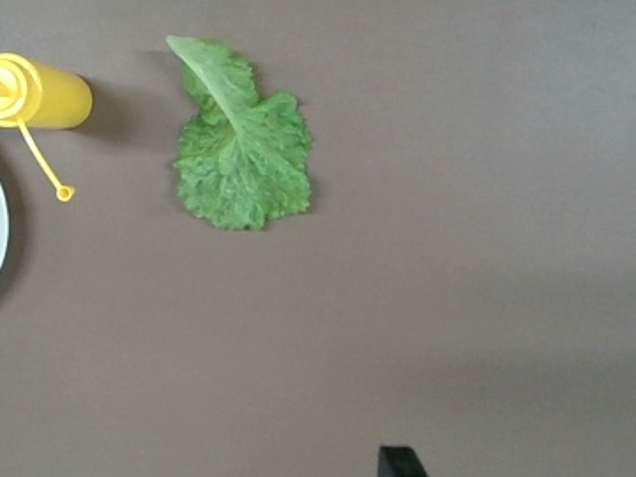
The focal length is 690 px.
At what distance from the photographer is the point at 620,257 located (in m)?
0.602

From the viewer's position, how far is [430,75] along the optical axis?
57.0cm

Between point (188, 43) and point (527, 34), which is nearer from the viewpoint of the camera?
point (188, 43)

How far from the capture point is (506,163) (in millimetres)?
585

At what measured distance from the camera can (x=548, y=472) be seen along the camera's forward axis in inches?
24.77

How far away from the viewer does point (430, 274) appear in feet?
1.954

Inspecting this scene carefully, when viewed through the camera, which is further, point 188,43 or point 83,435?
point 83,435

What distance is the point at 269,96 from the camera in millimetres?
565

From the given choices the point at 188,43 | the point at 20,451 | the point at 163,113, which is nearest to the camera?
the point at 188,43

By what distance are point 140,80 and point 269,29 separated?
0.115m

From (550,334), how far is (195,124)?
34.8cm

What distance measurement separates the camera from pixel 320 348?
60.0 cm

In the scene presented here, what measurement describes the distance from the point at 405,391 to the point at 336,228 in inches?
6.08

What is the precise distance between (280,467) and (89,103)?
35.8 cm

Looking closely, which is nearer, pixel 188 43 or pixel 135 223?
pixel 188 43

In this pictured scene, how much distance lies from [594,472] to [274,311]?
0.310 meters

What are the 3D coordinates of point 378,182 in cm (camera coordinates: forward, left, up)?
(58.1, -4.9, 4.7)

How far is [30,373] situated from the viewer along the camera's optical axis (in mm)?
589

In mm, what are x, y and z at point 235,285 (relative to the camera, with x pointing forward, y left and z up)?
(587, 72, -40)

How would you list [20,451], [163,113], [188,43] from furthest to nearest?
[20,451] > [163,113] > [188,43]

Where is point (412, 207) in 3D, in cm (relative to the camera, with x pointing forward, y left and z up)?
(58.6, -7.7, 2.6)

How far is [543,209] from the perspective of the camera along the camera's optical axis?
0.592 metres

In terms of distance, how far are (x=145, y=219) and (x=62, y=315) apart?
114 millimetres
